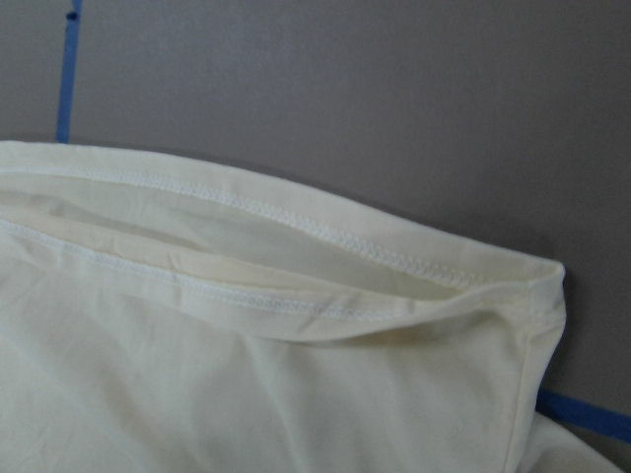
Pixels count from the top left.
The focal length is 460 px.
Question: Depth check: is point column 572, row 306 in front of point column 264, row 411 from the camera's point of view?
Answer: yes

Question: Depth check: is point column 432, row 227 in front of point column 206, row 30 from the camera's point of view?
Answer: yes

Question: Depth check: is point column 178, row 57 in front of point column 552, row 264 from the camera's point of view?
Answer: no

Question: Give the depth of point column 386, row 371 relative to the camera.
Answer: Relative to the camera, point column 386, row 371 sits at a depth of 194 millimeters.

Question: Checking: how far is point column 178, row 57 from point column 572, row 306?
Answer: In the real scene, point column 178, row 57 and point column 572, row 306 are separated by 210 millimeters, point to point.

